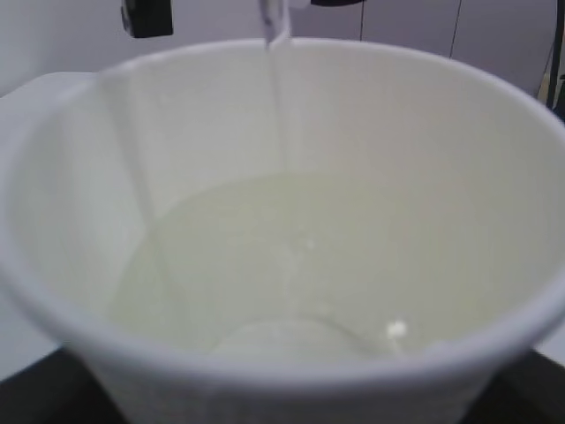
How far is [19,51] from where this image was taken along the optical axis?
57.6 centimetres

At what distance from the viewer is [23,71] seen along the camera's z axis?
0.590 m

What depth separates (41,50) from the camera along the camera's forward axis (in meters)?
0.598

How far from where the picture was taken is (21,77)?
1.944ft

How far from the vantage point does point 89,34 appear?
0.624 m

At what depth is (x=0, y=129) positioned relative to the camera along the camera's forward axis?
0.470 m

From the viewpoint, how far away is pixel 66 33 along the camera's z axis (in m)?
0.607
